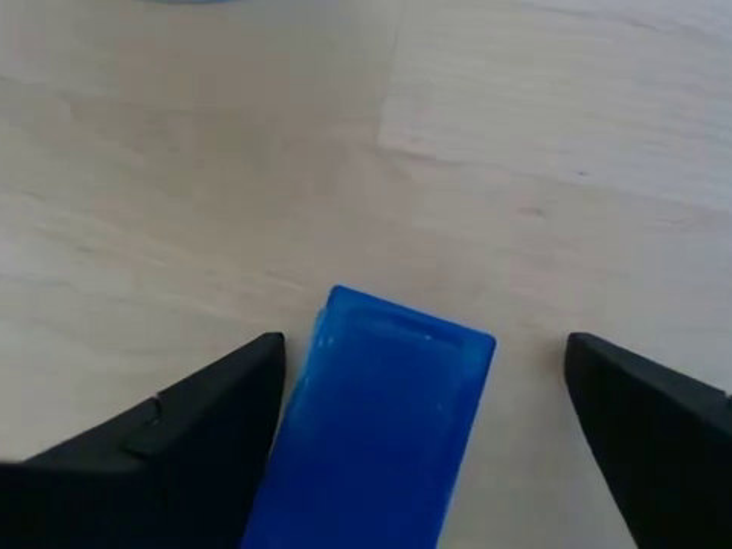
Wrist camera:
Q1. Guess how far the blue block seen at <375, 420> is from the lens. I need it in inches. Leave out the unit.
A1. 3.4

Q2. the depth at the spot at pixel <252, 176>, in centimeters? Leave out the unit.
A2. 11.0

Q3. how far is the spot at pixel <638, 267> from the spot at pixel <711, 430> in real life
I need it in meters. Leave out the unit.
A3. 0.052

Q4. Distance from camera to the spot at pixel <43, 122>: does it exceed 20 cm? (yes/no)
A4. No.

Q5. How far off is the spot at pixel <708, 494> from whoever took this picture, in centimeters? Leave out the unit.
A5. 6.6

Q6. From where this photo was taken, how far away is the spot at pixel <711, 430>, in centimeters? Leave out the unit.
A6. 6.4

